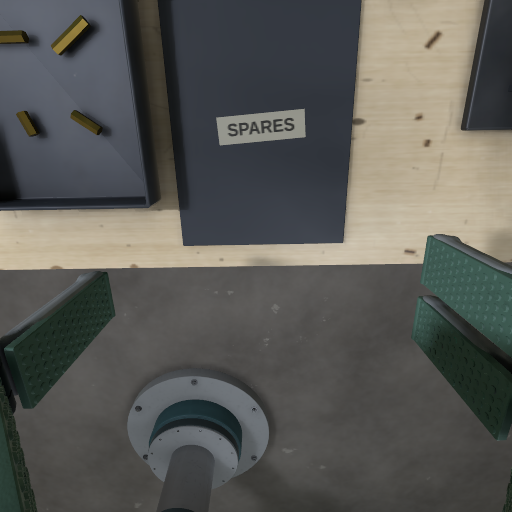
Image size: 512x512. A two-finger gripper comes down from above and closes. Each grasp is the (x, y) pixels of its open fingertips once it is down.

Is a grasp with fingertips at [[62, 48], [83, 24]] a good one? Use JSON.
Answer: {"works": false, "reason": "too_narrow"}

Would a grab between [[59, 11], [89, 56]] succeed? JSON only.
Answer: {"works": true}

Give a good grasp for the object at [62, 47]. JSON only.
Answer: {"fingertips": [[43, 65], [103, 6]]}

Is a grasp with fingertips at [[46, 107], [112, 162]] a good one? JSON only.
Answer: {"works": false, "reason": "slips"}

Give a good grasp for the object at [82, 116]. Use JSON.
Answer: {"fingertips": [[80, 142], [97, 103]]}

